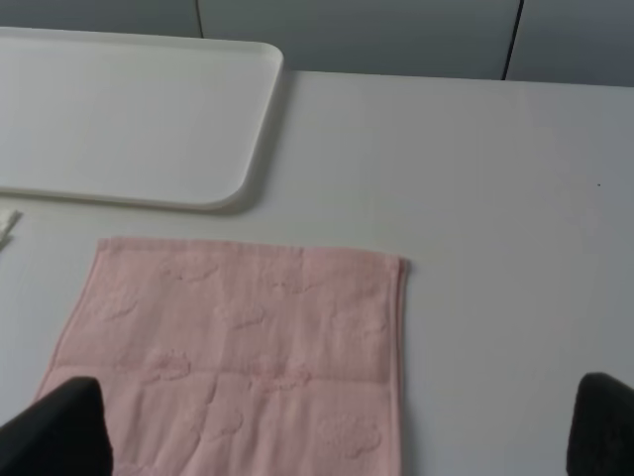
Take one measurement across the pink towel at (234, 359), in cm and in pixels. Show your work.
Physical span: about 23.6 cm
Edge pixels: (53, 355), (399, 363)
Span in pixels = sqrt((399 - 53)^2 + (363 - 355)^2) = 346 px
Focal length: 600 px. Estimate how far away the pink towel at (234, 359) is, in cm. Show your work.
Depth = focal length * physical span / span in pixels = 600 * 23.6 / 346 = 40.9 cm
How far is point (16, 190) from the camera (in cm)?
51.5
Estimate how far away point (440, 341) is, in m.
0.415
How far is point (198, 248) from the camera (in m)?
0.472
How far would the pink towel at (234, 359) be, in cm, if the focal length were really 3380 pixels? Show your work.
Depth = focal length * physical span / span in pixels = 3380 * 23.6 / 346 = 230.5 cm
